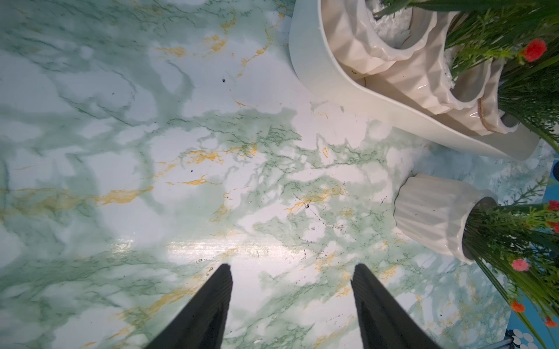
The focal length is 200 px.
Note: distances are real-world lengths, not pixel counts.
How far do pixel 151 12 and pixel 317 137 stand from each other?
176mm

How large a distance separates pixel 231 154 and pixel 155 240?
96mm

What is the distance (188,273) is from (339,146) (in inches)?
7.93

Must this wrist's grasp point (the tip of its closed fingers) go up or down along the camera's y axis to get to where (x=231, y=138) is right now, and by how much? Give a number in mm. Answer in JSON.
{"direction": "up", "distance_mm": 74}

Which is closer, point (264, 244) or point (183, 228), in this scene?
point (183, 228)

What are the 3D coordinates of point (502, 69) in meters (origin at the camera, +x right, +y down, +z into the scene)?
(0.221, -0.091, 0.201)

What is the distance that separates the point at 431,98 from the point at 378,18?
0.278ft

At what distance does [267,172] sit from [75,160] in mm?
148

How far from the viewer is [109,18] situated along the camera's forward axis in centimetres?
14.1

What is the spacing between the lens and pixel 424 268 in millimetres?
336

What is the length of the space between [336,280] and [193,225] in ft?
0.638

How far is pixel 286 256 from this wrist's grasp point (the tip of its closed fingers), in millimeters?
139

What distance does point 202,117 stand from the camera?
17.3 centimetres

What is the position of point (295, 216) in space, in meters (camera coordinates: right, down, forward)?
(0.009, 0.056, 0.223)

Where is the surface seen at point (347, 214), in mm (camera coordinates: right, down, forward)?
(77, 61, 253)

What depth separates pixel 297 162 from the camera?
0.215 metres

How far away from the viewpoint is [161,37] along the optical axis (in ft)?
0.507

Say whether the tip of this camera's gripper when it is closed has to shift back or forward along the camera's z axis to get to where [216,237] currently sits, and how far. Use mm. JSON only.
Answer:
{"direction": "forward", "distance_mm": 96}

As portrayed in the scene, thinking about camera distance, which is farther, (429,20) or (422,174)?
(422,174)

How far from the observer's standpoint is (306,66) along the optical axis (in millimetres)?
165

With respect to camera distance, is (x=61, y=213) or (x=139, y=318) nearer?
(x=61, y=213)

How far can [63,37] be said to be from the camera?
13.4cm

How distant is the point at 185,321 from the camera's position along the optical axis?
6.1cm

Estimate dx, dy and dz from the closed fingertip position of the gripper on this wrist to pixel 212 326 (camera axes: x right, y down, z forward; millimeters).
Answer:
(-31, 11, -17)

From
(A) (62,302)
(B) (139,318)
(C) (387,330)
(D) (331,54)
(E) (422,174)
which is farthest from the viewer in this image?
(E) (422,174)

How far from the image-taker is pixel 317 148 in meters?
0.223

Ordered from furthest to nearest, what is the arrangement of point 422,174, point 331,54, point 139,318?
1. point 422,174
2. point 139,318
3. point 331,54
